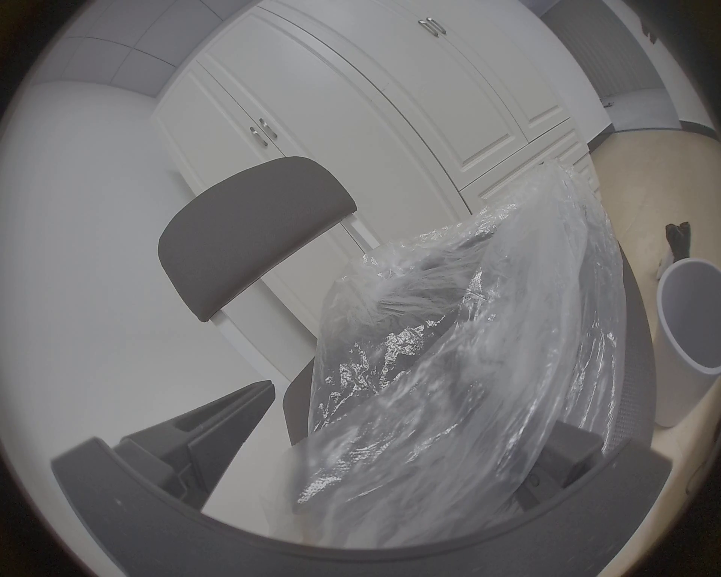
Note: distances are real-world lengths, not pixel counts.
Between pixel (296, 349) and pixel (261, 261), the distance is 736 millimeters.
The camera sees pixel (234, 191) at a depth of 301 millimeters.
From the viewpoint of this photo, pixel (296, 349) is 932 millimeters away.
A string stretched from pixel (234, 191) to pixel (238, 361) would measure 652 millimeters.
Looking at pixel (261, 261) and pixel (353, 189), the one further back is pixel (353, 189).
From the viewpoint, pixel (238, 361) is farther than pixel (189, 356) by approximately 158 millimeters.
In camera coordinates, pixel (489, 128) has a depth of 489 millimeters.
